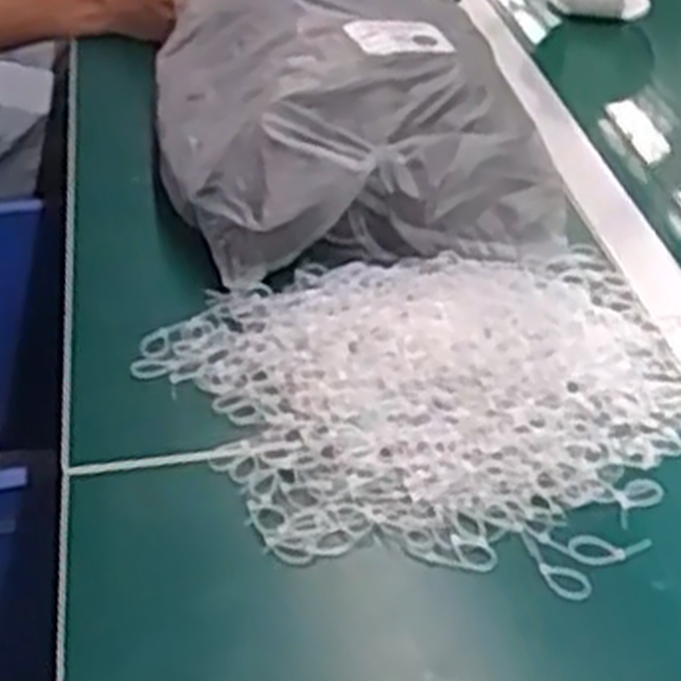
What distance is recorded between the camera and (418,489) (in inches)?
24.81

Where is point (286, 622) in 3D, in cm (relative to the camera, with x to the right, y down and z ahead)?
(-2.5, 13.0, 57.1)

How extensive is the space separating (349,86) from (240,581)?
399 mm

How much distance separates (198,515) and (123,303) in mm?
215

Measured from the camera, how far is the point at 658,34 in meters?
1.815

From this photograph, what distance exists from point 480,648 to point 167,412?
0.781ft

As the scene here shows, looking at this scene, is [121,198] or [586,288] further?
[121,198]

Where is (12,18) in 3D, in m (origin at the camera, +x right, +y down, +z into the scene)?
(-0.298, -0.292, 1.141)

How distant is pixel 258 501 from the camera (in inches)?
24.80

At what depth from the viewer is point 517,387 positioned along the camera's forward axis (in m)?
0.680

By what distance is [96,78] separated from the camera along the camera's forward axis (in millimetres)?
1094

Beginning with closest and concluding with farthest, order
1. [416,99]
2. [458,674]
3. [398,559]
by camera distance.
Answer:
[458,674]
[398,559]
[416,99]

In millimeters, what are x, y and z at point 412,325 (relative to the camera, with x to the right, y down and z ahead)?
(42, -8, 721)

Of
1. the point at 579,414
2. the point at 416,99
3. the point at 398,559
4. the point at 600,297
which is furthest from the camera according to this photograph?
the point at 416,99

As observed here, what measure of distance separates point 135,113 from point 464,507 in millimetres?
498

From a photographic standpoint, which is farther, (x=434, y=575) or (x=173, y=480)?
(x=173, y=480)

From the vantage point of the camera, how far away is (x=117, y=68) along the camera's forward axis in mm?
1081

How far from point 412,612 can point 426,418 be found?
0.126 metres

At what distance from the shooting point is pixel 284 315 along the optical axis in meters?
0.756

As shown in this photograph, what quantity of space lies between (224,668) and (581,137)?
82.6 cm

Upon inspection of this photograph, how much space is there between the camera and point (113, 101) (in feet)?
3.359

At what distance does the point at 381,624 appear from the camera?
22.26 inches
